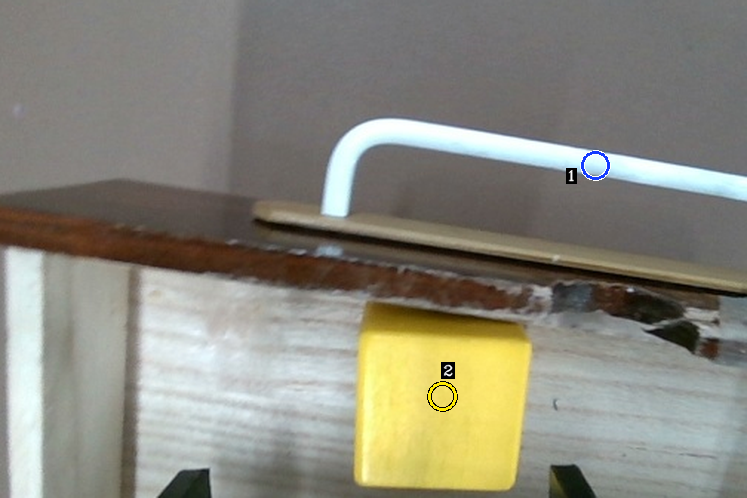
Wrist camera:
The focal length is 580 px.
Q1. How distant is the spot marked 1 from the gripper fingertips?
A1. About 10.9 centimeters.

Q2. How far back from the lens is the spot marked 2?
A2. About 15.2 centimeters.

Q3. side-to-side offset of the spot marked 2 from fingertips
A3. 1.7 centimeters to the right.

